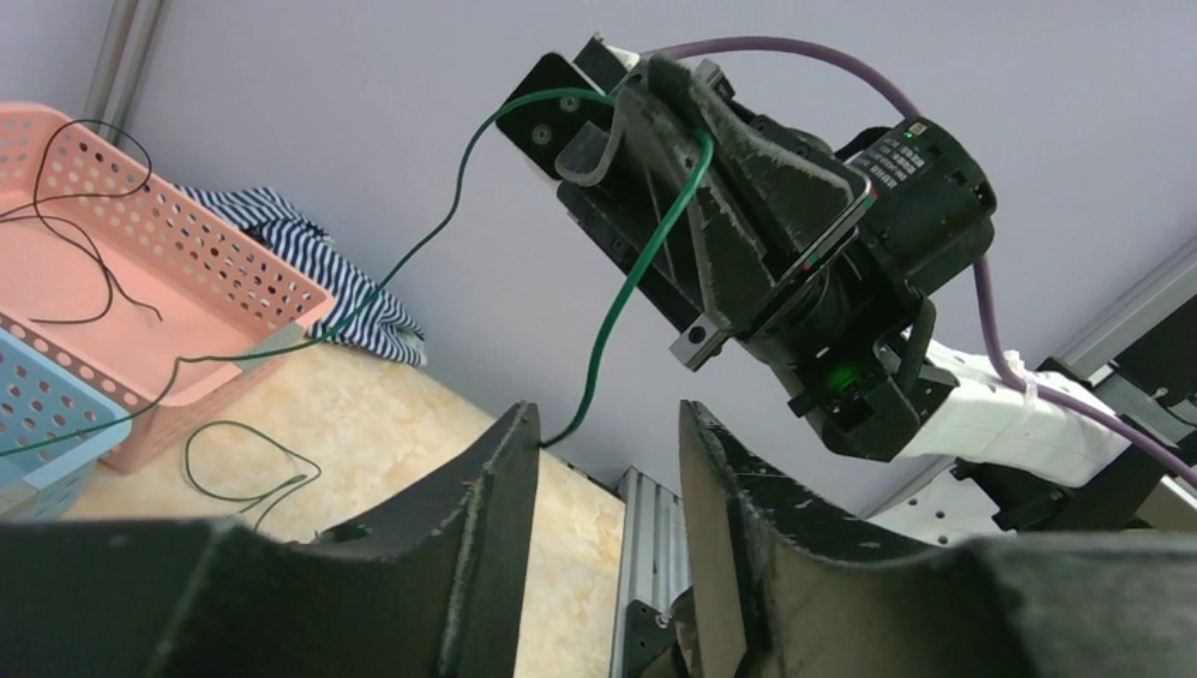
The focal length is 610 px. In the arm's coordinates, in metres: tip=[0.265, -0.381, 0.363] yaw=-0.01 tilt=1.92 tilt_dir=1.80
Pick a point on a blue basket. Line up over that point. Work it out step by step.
Blue basket: at (51, 406)
Where the gripper would land: below the image
Offset right in the image ≈ -0.219 m
Offset up in the image ≈ 0.177 m
Image right, in the arm's axes = (cos(yaw), sin(yaw)) = (cos(-0.01), sin(-0.01)) = (1.000, -0.010)
Image up, in the arm's axes = (-sin(yaw), cos(yaw)) = (0.010, 1.000)
Move = offset right · image right + offset up · image up = -0.219 · (1.000, -0.010) + 0.177 · (0.010, 1.000) = (-0.217, 0.179) m
New position = tip + move = (0.265, -0.381) + (-0.217, 0.179) = (0.048, -0.202) m
Distance to move = √((-0.217)² + 0.179²) = 0.281 m
Lined up already (within 0.02 m)? 0.281 ≥ 0.02, so no
